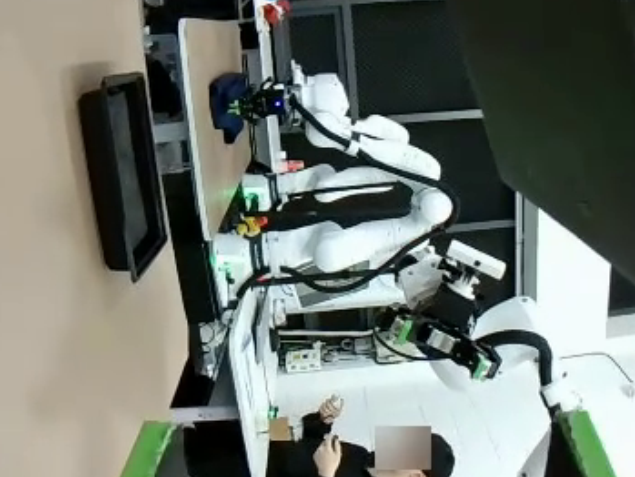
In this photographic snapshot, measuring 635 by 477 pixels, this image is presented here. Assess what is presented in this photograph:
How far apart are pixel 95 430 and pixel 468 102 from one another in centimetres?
452.9

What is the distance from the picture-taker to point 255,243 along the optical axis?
1.872m

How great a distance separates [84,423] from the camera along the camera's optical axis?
49.7 cm

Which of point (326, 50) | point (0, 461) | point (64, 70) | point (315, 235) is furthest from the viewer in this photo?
point (326, 50)

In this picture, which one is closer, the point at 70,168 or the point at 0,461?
the point at 0,461

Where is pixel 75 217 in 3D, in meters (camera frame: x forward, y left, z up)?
(0.531, 0.204, 0.018)

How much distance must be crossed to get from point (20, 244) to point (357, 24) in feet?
14.344

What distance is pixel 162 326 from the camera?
768 mm

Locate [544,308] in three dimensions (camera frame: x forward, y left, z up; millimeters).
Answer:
(4962, -1787, -554)

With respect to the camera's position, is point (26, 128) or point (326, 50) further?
point (326, 50)

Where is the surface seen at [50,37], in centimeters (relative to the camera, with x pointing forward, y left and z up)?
(49.0, 21.9, 16.2)

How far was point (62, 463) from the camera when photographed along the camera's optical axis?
0.446 m

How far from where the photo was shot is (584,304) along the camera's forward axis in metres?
4.978

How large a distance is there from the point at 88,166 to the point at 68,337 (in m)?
0.163

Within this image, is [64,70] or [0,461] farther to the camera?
[64,70]

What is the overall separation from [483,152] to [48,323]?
4.628 meters

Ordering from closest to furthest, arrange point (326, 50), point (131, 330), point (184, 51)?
point (131, 330) → point (184, 51) → point (326, 50)

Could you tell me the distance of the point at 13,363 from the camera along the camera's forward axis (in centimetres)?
39.5

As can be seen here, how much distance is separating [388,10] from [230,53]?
249.5 centimetres

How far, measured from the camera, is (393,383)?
495.6 cm

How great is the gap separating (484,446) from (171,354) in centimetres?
374.3

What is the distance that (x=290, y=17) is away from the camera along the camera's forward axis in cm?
446.5

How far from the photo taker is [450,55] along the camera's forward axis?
4589mm
